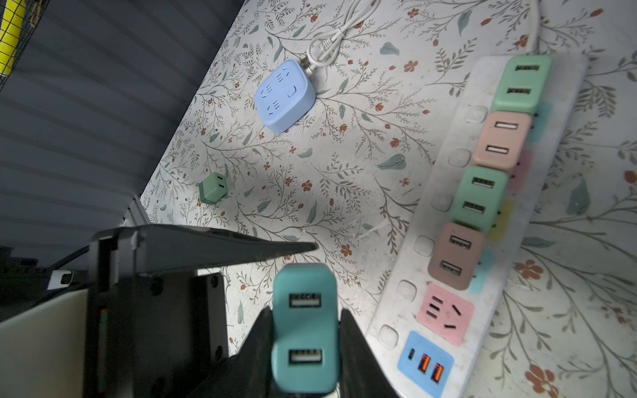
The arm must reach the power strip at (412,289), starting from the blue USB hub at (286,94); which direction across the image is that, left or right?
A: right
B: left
A
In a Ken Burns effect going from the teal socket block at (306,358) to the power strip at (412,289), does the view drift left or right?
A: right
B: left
A
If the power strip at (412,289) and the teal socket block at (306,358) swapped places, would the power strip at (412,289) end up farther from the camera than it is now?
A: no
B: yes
A
